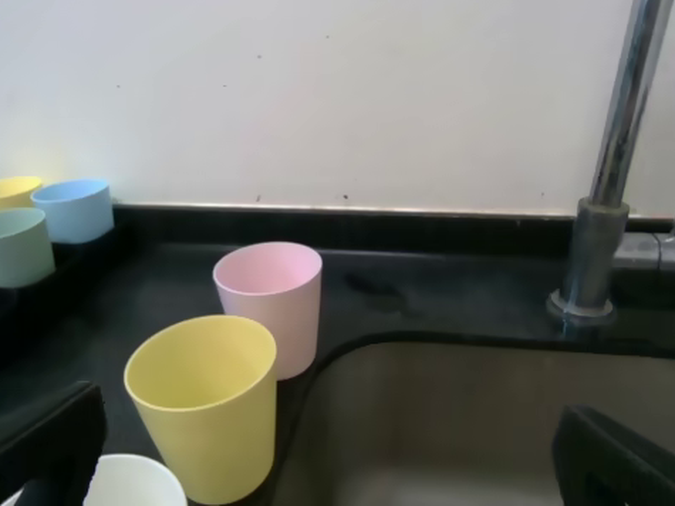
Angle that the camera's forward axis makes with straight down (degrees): 62 degrees
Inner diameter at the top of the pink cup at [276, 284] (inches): 3 inches
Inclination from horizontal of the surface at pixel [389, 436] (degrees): 2 degrees
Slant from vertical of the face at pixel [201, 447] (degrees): 4 degrees
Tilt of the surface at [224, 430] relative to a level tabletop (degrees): 87 degrees
